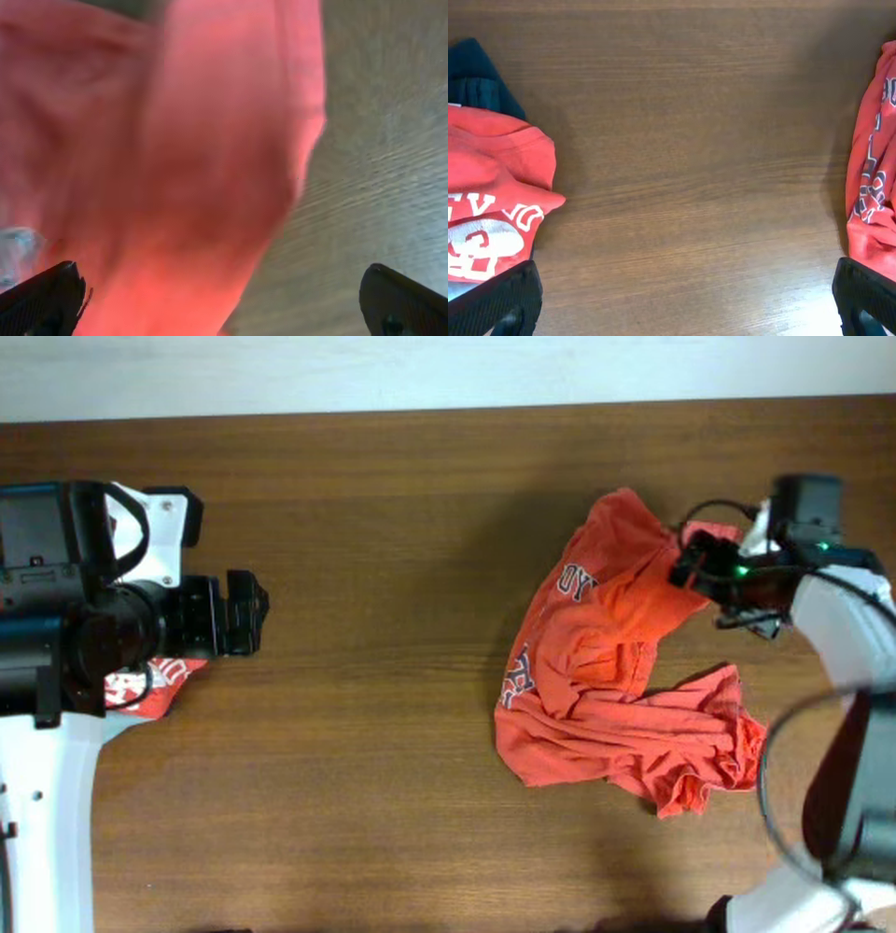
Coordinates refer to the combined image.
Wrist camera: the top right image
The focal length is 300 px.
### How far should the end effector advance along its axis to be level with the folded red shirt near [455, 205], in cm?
15.2 cm

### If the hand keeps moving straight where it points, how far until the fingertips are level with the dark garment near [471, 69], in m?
0.297 m

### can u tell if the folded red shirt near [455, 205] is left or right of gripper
Left

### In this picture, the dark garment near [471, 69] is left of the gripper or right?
Left

